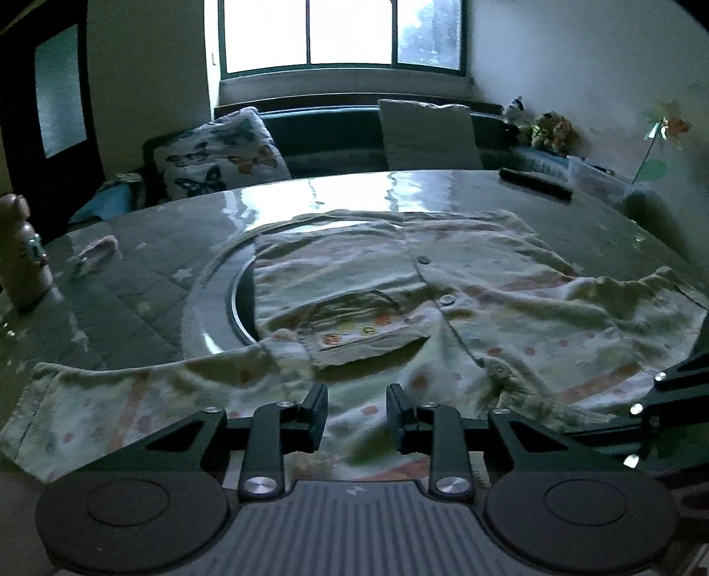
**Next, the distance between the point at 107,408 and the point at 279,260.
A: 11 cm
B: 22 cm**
B

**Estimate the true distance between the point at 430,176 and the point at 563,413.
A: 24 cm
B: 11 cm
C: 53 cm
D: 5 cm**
C

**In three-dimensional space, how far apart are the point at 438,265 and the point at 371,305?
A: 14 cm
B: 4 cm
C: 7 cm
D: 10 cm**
D

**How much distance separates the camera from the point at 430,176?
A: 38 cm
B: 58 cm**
B

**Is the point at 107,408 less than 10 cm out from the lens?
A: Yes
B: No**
B

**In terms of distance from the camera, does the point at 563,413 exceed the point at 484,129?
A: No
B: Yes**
A

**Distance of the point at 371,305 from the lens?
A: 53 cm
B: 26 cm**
B

